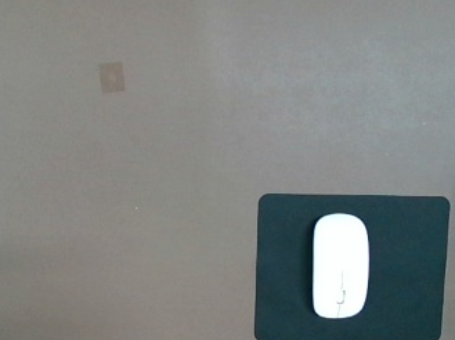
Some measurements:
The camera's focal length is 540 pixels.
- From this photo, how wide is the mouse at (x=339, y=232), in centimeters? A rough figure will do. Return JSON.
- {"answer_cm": 6}
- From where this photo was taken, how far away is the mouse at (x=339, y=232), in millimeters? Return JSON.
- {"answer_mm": 565}
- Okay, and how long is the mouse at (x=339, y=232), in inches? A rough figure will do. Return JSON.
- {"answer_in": 4}
